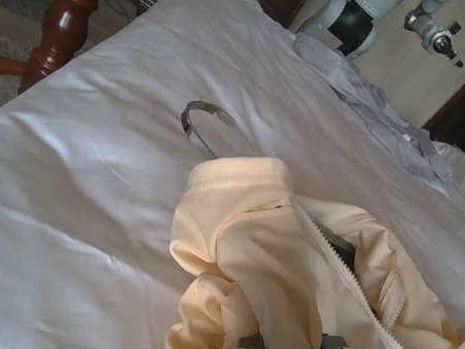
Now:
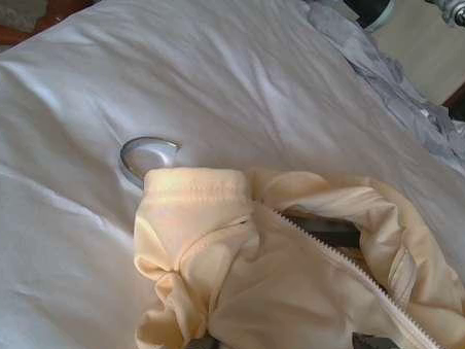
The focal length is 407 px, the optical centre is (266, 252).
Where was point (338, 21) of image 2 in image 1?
[323, 50]
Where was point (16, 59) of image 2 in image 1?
[27, 108]
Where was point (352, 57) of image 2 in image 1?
[336, 84]
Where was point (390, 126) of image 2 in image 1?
[374, 151]
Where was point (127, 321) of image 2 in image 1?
out of view
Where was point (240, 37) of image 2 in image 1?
[230, 74]
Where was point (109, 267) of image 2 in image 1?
[118, 303]
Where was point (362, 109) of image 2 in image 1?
[347, 137]
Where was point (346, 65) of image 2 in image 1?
[331, 93]
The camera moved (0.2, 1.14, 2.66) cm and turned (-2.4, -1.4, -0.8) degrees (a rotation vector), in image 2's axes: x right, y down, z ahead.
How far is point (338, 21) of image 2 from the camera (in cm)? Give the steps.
In image 1: (323, 50)
Lens distortion: small
With the camera's turn undone = (323, 50) rotated by (2.4, 1.4, 0.8) degrees = (338, 28)
Shift in y = 28 - 21 = 7 px, too small to triangulate
Depth by eye ≈ 111.6 cm
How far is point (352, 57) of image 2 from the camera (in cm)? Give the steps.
In image 1: (336, 84)
Lens distortion: small
With the camera's turn undone = (336, 84) rotated by (2.4, 1.4, 0.8) degrees = (350, 64)
Shift in y = 64 - 57 = 7 px, too small to triangulate
Depth by eye ≈ 110.4 cm
